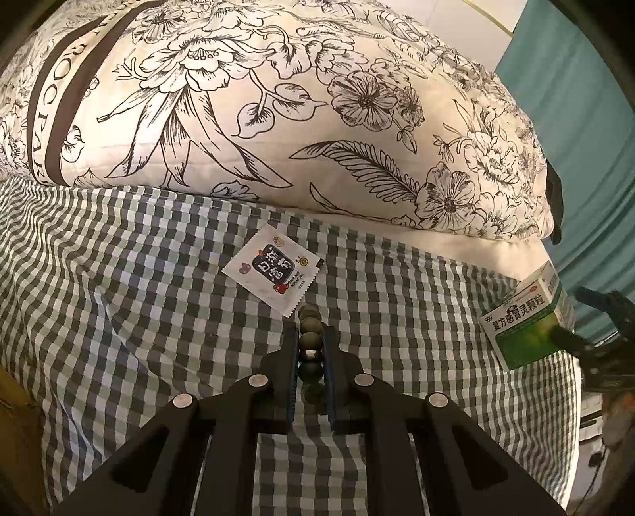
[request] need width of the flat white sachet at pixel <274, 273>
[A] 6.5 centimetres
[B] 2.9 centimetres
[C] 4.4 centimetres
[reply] A
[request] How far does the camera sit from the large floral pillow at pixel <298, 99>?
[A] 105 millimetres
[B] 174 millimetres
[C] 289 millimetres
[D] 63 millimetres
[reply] B
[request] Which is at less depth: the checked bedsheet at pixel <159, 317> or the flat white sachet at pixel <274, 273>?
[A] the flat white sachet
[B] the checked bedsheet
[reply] B
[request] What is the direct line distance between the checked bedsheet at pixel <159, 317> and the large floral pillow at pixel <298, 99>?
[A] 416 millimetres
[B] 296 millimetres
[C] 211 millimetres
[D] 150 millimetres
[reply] C
